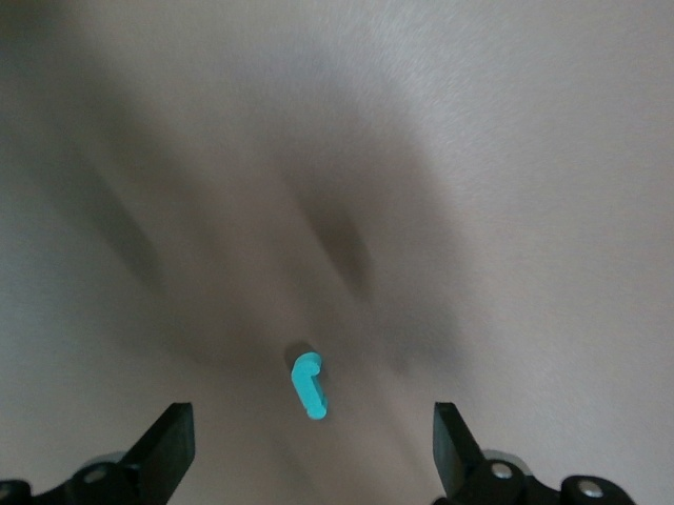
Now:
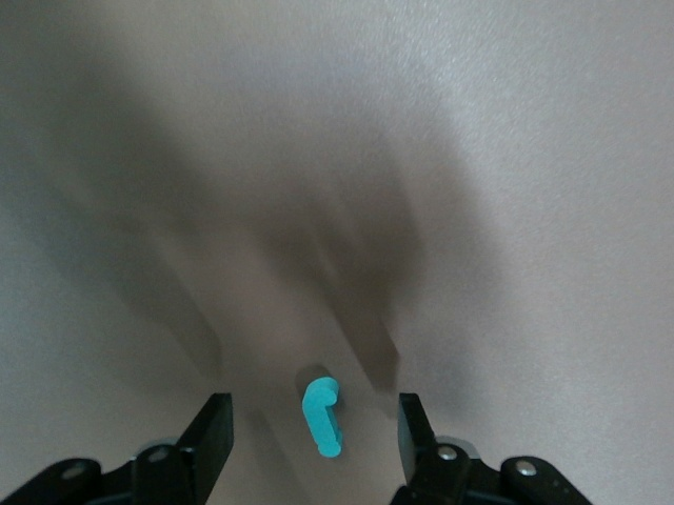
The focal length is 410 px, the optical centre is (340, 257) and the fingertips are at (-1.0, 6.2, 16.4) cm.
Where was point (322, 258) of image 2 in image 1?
[301, 250]
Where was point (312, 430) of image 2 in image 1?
[300, 397]
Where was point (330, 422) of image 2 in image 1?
[315, 389]
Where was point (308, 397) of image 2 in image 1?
[295, 369]
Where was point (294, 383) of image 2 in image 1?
[282, 356]
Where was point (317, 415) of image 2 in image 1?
[304, 384]
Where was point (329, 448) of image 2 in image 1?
[316, 412]
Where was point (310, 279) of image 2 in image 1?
[291, 269]
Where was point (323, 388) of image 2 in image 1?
[308, 362]
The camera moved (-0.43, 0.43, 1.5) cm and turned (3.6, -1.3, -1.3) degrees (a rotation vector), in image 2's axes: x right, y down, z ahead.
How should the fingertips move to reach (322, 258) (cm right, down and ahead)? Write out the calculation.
Match in image 1: (301, 250)
Lens distortion: small, but the shift is too small to rely on once the turn is undone
Depth ≈ 14.8 cm
Right of the camera = (x - centre x) * depth / focal length = (322 - 340) * 14.8 / 410 = -0.6 cm
Down from the camera = (y - centre y) * depth / focal length = (258 - 257) * 14.8 / 410 = 0.0 cm
Offset = (right, down, depth) - fingertips = (-0.6, 0.0, 14.8) - (-1.0, 6.2, 16.4) = (0.4, -6.2, -1.6) cm
Is that point where the fingertips would close? no
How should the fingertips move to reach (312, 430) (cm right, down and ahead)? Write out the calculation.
Match in image 1: (300, 397)
Lens distortion: small
With the camera's turn undone = (300, 397) rotated by (-3.6, 1.3, 1.3) degrees = (305, 425)
Disparity in x = 305 - 312 = -7 px, too small to triangulate
Depth ≈ 16.2 cm
Right of the camera = (x - centre x) * depth / focal length = (312 - 340) * 16.2 / 410 = -1.1 cm
Down from the camera = (y - centre y) * depth / focal length = (430 - 257) * 16.2 / 410 = 6.8 cm
Offset = (right, down, depth) - fingertips = (-1.1, 6.8, 16.2) - (-1.0, 6.2, 16.4) = (-0.1, 0.6, -0.2) cm
Is that point where the fingertips would close? yes
